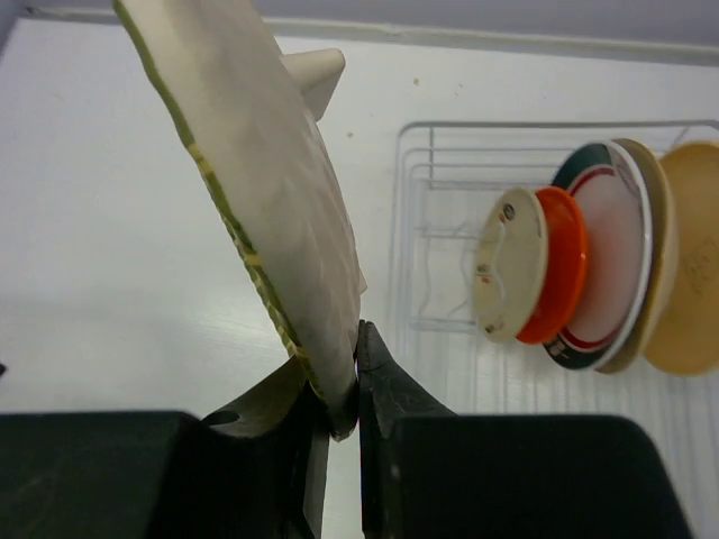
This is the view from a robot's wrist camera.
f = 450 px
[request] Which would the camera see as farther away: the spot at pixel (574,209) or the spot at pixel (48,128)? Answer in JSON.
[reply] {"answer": "spot at pixel (48,128)"}
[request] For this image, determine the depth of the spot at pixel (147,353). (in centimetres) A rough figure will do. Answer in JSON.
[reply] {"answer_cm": 53}
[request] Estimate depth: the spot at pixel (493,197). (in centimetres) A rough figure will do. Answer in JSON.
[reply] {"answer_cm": 52}
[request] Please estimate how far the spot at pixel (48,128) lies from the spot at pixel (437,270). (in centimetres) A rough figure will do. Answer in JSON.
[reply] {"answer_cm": 59}
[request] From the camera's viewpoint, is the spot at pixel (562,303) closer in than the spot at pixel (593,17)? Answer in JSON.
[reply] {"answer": true}
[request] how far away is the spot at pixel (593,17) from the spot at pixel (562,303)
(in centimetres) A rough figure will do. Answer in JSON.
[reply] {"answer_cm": 40}
